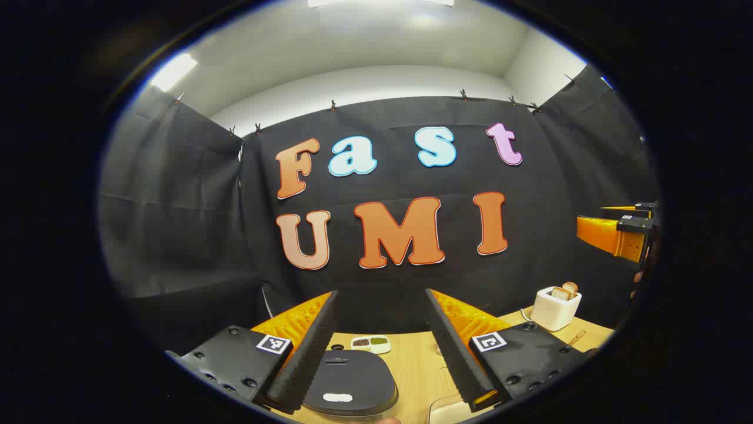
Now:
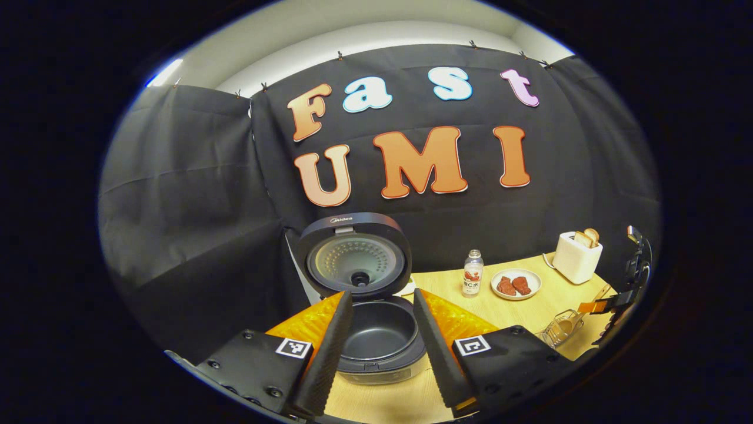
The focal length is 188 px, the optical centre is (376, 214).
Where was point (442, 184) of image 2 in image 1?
[419, 256]
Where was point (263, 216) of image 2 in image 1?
[241, 267]
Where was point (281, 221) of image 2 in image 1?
[259, 275]
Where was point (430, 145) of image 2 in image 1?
[409, 217]
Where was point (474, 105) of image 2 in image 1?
[456, 171]
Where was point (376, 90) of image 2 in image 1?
[362, 153]
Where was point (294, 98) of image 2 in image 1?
[283, 149]
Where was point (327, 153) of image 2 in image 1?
[308, 217]
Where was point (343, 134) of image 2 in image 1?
[325, 198]
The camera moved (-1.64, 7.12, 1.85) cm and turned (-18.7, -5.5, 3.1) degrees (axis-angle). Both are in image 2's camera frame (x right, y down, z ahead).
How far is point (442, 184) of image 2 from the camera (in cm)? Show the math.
Same point in image 1: (419, 256)
Lens distortion: small
Without the rotation = (419, 256) rotated by (18.7, 5.5, -3.1) degrees = (438, 191)
Parallax in y = 191 - 184 = 7 px, too small to triangulate
Depth by eye ≈ 72.7 cm
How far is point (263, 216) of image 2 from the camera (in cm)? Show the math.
Same point in image 1: (241, 267)
Lens distortion: too large to triangulate
Depth by eye ≈ 92.5 cm
